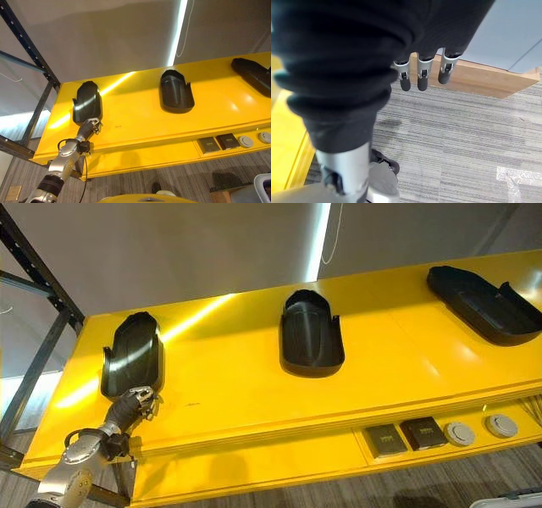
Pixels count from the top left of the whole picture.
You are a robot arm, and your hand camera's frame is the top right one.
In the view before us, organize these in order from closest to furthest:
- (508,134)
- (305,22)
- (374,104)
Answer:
1. (305,22)
2. (374,104)
3. (508,134)

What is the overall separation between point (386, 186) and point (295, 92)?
239mm

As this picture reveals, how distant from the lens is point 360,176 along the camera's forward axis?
0.125m

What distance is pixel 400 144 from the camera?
64.4 centimetres

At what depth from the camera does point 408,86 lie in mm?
252

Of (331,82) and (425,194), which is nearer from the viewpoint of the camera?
(331,82)

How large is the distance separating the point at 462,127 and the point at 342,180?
0.677 metres

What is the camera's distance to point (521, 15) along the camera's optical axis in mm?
297

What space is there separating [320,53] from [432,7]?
7.2 cm

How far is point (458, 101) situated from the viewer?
2.367 feet

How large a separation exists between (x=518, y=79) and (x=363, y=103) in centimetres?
69.3

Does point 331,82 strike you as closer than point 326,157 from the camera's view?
Yes

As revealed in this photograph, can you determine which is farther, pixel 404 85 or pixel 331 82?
pixel 404 85

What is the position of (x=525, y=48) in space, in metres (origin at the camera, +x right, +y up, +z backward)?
(0.366, 0.172, -0.389)

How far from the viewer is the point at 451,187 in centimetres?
60.8

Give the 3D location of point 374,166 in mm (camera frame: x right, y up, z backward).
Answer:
(-56, -129, -298)

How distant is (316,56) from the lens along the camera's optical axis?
7.2 centimetres

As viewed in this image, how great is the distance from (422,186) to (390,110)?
14.83 inches

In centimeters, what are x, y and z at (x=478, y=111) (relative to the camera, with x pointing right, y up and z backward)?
(41.5, -1.8, -71.3)

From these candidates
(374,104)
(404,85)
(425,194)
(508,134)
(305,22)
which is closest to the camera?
(305,22)

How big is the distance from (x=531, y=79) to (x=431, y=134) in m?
0.465

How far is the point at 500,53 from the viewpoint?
43.4 centimetres

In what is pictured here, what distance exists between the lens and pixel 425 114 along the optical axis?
691mm
